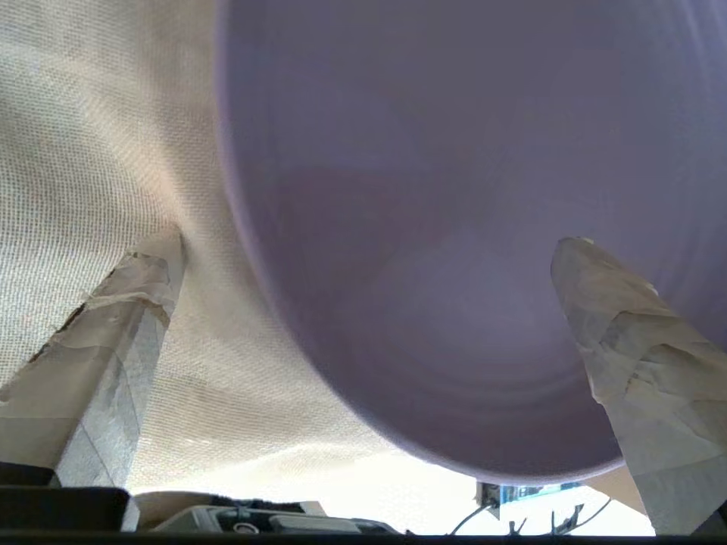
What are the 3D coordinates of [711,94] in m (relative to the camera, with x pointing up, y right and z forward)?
(0.068, 0.132, 0.195)

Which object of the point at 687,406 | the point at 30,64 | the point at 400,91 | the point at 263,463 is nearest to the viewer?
the point at 687,406

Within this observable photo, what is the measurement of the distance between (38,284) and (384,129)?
0.312 ft

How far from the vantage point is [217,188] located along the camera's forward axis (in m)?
0.129

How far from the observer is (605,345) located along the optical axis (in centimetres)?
10.0

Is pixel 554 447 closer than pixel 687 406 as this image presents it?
No

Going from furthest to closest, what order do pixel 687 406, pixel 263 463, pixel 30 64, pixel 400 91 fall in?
1. pixel 263 463
2. pixel 400 91
3. pixel 30 64
4. pixel 687 406

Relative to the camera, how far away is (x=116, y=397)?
8.1 cm

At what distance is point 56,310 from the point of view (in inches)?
4.64

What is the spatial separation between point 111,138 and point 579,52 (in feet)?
0.485

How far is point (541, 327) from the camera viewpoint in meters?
0.152

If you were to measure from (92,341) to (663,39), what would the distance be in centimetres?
21.4

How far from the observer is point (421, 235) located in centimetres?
13.8

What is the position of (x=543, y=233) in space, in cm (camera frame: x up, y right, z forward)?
(1.2, 5.6, 15.8)

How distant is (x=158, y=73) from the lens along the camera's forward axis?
0.117 m

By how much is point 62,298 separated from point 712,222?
0.223 meters

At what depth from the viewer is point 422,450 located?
119mm

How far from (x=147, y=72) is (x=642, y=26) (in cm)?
17.3

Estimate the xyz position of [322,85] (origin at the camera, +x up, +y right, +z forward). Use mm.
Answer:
(47, -11, 124)

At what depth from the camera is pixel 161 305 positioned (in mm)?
102

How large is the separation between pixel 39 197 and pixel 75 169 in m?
0.011

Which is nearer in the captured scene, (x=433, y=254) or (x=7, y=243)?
(x=7, y=243)

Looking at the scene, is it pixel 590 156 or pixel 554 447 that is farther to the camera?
pixel 590 156
